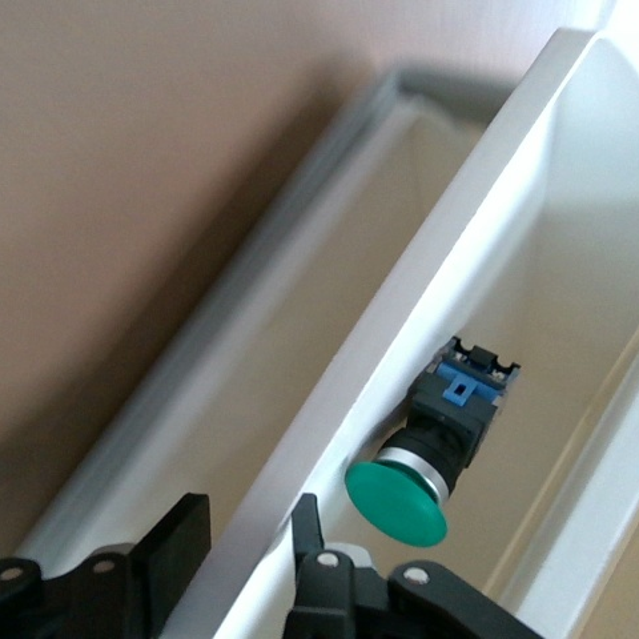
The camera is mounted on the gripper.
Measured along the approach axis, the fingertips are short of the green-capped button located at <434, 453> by 1.1 centimeters.
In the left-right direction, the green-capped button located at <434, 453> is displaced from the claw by 6.3 centimeters right.
